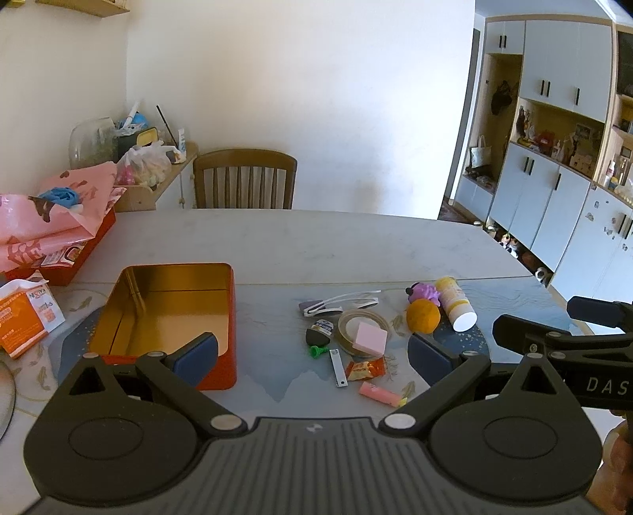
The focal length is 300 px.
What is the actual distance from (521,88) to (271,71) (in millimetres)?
2276

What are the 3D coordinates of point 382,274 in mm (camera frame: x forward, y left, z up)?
(562, -135, -20)

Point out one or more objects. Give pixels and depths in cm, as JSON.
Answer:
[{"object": "grey table", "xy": [356, 241], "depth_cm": 65.6}]

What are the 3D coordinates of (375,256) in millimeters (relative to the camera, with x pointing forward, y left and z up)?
(612, -132, 15)

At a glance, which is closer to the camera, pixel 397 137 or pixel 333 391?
pixel 333 391

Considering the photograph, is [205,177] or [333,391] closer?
[333,391]

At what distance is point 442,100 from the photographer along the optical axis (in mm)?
1207

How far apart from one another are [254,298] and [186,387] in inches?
15.97

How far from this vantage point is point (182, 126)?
112.1 centimetres

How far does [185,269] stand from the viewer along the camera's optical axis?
42.8 centimetres

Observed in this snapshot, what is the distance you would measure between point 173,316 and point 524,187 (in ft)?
8.870

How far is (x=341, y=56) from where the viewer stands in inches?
41.38

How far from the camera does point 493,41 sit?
1894 mm

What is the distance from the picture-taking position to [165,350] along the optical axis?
1.189 ft

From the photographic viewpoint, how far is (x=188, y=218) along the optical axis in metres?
0.681

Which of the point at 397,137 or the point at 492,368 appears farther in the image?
the point at 397,137

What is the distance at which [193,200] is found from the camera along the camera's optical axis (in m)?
1.172

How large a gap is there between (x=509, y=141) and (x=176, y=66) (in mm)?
2675
